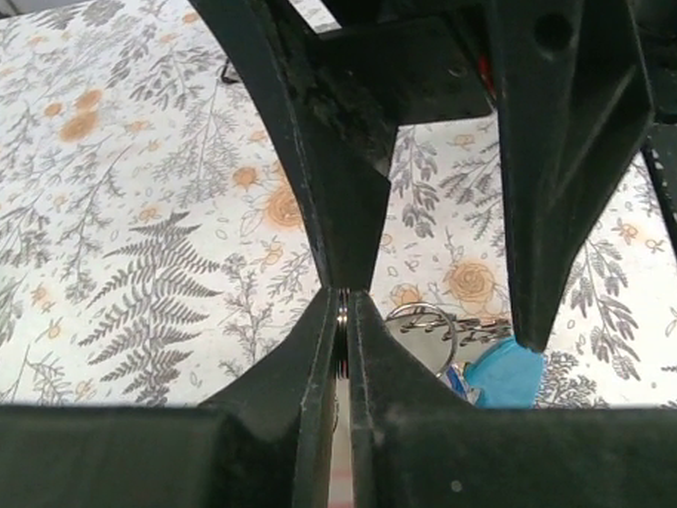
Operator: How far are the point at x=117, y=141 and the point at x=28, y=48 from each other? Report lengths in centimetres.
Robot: 26.7 centimetres
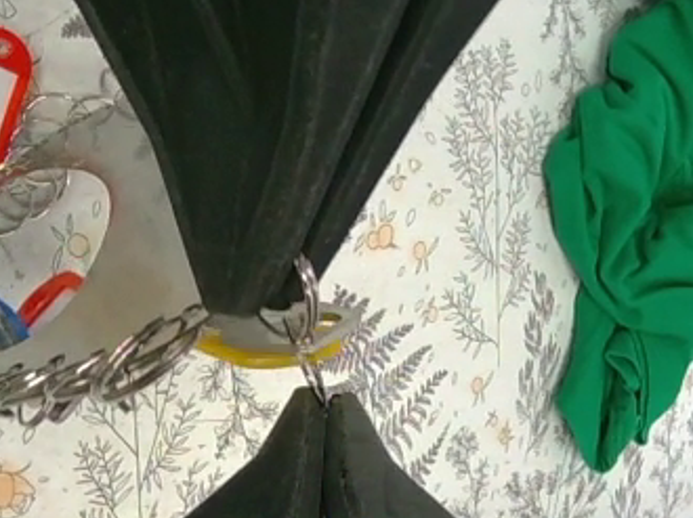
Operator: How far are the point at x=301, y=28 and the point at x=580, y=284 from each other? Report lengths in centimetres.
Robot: 41.8 centimetres
